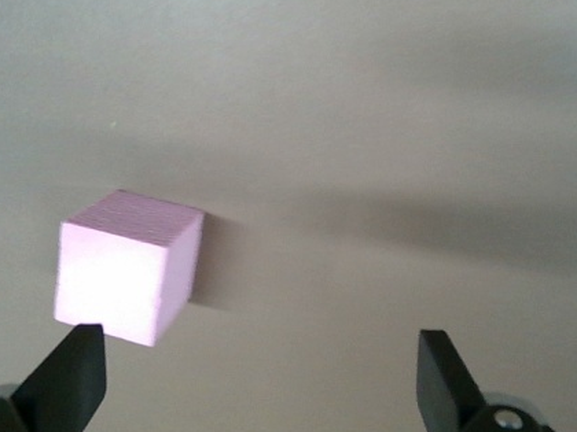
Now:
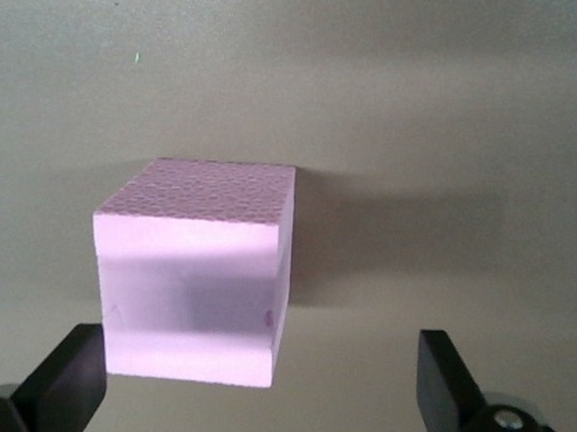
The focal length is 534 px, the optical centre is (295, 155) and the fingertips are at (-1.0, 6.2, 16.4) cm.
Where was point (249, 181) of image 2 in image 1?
[166, 216]
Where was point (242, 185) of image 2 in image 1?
[160, 218]
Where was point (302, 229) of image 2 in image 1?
[205, 254]
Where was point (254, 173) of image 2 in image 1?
[173, 211]
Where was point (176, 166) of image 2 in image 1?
[126, 197]
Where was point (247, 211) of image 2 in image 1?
[153, 236]
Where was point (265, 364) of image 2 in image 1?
[148, 332]
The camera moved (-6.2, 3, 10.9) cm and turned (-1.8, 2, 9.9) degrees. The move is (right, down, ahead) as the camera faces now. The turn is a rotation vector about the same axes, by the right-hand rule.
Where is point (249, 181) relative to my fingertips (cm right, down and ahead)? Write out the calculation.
Match in image 1: (166, 216)
Lens distortion: small
With the camera's turn undone = (166, 216) rotated by (1.8, -2, -9.9) degrees = (158, 223)
Disparity in x = 158 - 249 = -91 px
Pixels from centre = 158 - 295 = -137 px
Depth = (focal length * move right - pixels from centre * move ahead) / disparity = (534 * (-6.2) - (-137) * 10.9) / (-91) = (-3310.8 - (-1493.3)) / (-91) = -1817.5 / (-91) = 20.0 cm
Right of the camera = (x - centre x) * depth / focal length = (249 - 295) * 20.0 / 534 = -1.7 cm
Down from the camera = (y - centre y) * depth / focal length = (181 - 155) * 20.0 / 534 = 1.0 cm
From the fingertips = (right, down, depth) - fingertips = (-1.7, 1.0, 20.0) - (-1.0, 6.2, 16.4) = (-0.7, -5.2, 3.6) cm
Between the fingers? no
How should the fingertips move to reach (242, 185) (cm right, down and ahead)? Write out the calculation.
Match in image 1: (160, 218)
Lens distortion: small
With the camera's turn undone = (160, 218) rotated by (1.8, -2, -9.9) degrees = (152, 226)
Disparity in x = 152 - 242 = -90 px
Pixels from centre = 152 - 295 = -143 px
Depth = (focal length * move right - pixels from centre * move ahead) / disparity = (534 * (-6.2) - (-143) * 10.9) / (-90) = (-3310.8 - (-1558.7)) / (-90) = -1752.1 / (-90) = 19.5 cm
Right of the camera = (x - centre x) * depth / focal length = (242 - 295) * 19.5 / 534 = -1.9 cm
Down from the camera = (y - centre y) * depth / focal length = (185 - 155) * 19.5 / 534 = 1.1 cm
From the fingertips = (right, down, depth) - fingertips = (-1.9, 1.1, 19.5) - (-1.0, 6.2, 16.4) = (-0.9, -5.1, 3.1) cm
Between the fingers? no
